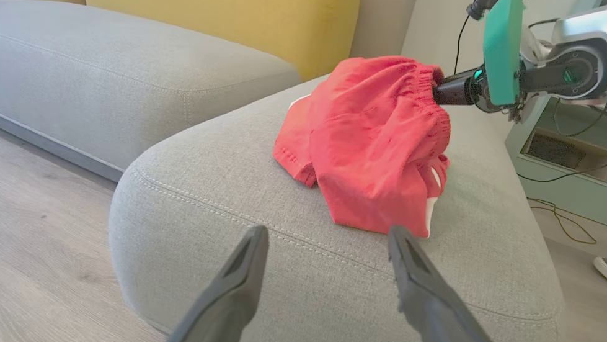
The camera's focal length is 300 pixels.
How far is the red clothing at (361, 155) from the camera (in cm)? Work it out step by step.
Physical size: about 17.6 cm
Opposite edges: (346, 224), (383, 57)
Apparent size = sqrt((383 - 346)^2 + (224 - 57)^2) = 171 px
Distance from the camera = focal length * physical size / apparent size = 300 * 17.6 / 171 = 30.9 cm
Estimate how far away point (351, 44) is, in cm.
111.9
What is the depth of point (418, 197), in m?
0.259
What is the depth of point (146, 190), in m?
0.338
